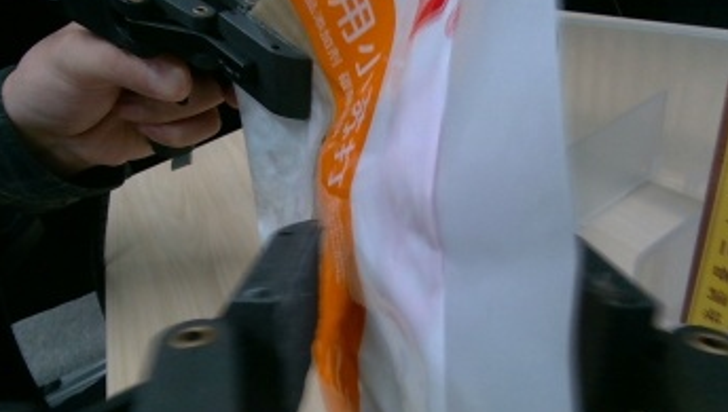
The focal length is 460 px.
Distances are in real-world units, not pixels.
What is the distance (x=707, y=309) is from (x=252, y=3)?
208 millimetres

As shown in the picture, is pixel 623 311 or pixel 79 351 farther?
pixel 79 351

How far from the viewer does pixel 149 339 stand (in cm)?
28.9

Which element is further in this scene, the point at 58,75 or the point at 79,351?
the point at 79,351

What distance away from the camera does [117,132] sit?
23.6 cm

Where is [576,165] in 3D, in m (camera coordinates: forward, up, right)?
(0.245, 0.021, 0.114)

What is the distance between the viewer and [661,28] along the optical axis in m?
0.25

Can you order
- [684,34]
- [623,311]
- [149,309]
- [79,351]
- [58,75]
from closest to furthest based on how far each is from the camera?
1. [623,311]
2. [58,75]
3. [684,34]
4. [149,309]
5. [79,351]

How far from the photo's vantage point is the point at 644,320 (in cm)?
6.8

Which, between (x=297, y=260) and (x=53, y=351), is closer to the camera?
(x=297, y=260)

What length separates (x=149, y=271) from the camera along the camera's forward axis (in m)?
0.35

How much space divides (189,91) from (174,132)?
0.04m

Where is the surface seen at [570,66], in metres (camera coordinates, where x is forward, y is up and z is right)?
(0.316, 0.096, 0.142)

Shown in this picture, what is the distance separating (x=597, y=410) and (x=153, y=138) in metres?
0.23

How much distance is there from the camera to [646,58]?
26.6cm

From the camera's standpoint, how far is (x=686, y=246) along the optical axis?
0.17 m

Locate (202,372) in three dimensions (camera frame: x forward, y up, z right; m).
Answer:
(0.060, -0.022, -0.021)

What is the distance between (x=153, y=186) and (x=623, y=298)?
1.547 ft

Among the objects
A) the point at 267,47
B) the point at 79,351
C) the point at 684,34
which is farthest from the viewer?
the point at 79,351

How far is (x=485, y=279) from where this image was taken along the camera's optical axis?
0.06m

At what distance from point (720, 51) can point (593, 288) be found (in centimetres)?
23.3

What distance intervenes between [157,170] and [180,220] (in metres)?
0.13

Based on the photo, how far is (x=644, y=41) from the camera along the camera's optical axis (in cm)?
26.3
